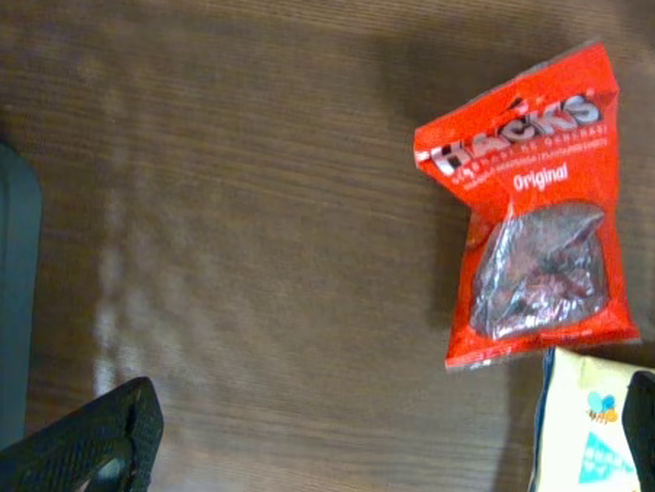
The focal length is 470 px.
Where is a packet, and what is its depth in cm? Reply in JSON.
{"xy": [518, 152], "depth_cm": 22.3}
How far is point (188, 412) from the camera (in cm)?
30.9
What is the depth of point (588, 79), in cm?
23.7
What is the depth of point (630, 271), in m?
0.278
